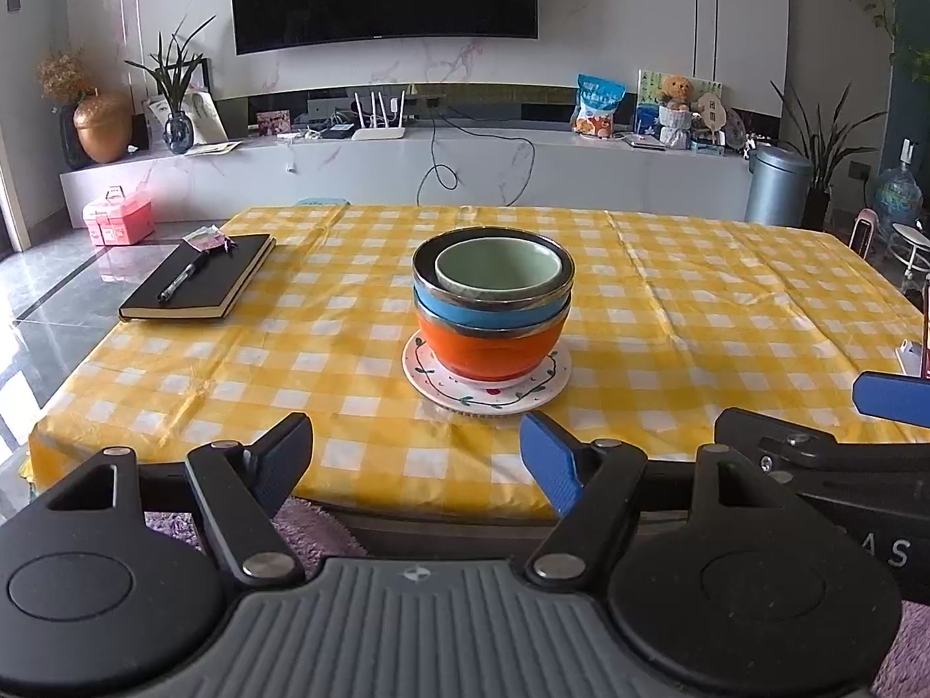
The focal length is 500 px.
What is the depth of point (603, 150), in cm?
156.5
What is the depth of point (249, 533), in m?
0.07
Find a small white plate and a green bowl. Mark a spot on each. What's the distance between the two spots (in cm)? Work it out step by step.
Small white plate: at (459, 395), depth ~ 37.2 cm
Green bowl: at (481, 269), depth ~ 38.4 cm
Difference in the image plane ~ 9.8 cm
Depth difference = 38.4 - 37.2 = 1.2 cm
Straight-line distance = sqrt(difference in the image plane**2 + depth difference**2) = sqrt(9.8**2 + 1.2**2) = 9.9 cm
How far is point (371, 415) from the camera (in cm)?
37.3
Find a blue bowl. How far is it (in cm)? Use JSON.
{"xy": [440, 308], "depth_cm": 33.2}
